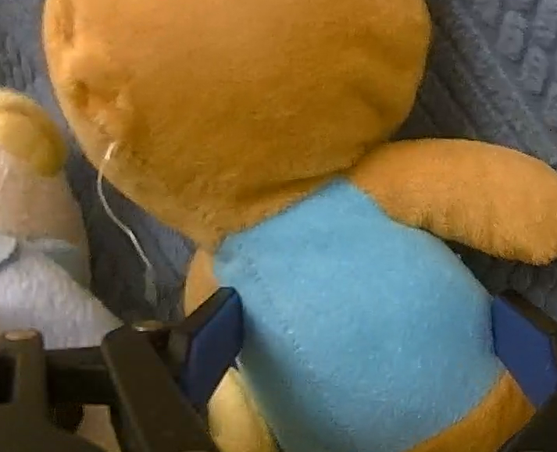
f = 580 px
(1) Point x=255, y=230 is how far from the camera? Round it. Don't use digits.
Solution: fourteen centimetres
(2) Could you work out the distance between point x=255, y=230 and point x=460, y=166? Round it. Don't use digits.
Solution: five centimetres
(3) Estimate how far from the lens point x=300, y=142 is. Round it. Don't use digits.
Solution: thirteen centimetres
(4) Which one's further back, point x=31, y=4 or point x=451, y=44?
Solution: point x=31, y=4
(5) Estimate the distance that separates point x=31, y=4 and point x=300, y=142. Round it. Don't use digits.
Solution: fifteen centimetres
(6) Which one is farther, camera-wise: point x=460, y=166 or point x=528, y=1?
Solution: point x=460, y=166
